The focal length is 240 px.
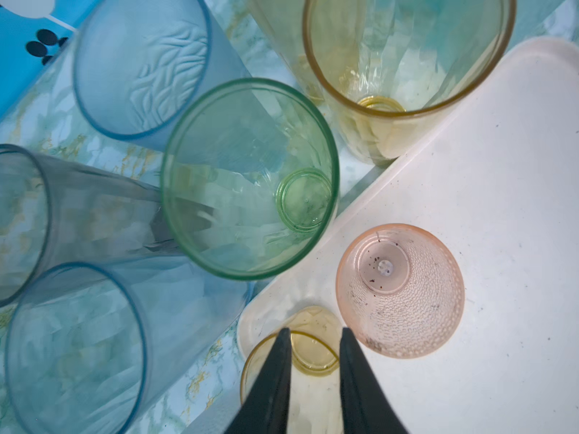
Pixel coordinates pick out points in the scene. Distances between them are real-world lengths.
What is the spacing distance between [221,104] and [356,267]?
0.114 m

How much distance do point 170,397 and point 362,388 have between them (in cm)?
28.8

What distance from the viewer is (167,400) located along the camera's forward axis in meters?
0.280

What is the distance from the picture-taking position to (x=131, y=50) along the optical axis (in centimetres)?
15.0

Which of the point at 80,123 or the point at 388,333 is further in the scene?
the point at 80,123

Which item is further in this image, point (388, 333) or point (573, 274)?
point (573, 274)

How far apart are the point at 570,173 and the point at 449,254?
15.3 cm

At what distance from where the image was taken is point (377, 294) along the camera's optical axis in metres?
0.149

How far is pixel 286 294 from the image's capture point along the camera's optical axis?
9.52 inches

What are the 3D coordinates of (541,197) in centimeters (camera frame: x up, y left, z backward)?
(1.4, -21.0, -18.2)

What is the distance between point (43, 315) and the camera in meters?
0.149

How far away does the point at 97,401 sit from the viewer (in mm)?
149

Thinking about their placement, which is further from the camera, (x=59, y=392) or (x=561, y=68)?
(x=561, y=68)

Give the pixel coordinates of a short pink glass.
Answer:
(401, 293)

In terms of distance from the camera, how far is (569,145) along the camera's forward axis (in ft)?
0.576

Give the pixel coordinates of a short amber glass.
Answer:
(314, 353)

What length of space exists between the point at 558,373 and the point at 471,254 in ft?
0.339

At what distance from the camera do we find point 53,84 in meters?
0.344

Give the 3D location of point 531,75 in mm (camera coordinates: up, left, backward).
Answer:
(114, -209, -183)
